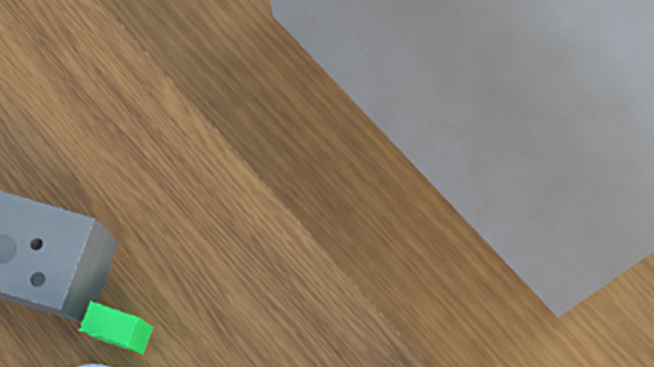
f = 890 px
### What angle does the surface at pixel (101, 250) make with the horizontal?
90 deg.

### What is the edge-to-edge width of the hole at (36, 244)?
9 millimetres.

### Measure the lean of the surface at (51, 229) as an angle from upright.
90 deg.

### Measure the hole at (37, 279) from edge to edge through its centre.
11 millimetres.

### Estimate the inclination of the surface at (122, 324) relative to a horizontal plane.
0 deg.

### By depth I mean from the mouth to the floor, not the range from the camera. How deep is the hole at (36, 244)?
14 millimetres.

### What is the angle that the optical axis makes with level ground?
72 deg.

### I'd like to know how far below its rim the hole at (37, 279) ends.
6 millimetres.

